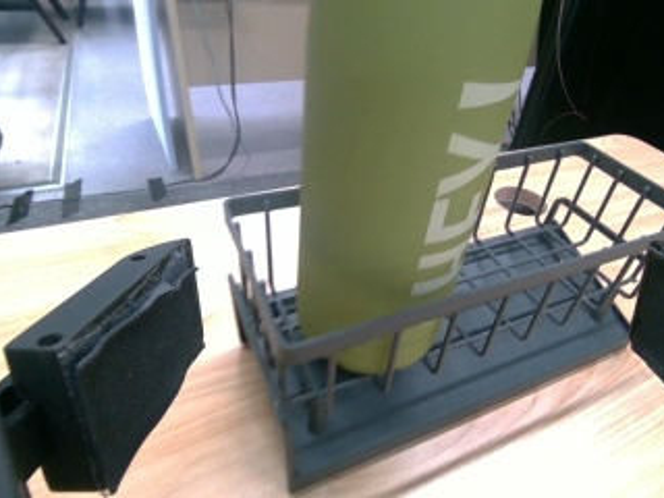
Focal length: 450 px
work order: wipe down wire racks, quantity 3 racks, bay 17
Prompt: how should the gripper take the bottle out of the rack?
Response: grip its sides and lift straight up

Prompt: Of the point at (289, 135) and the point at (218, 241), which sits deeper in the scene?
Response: the point at (289, 135)

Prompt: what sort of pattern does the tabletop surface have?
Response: it has a light wood grain pattern.

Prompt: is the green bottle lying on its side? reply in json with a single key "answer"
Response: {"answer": "no"}

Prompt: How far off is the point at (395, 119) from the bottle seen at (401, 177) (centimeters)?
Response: roughly 1.8 centimeters

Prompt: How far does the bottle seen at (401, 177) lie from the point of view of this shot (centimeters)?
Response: roughly 13.4 centimeters

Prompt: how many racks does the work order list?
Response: 3 racks

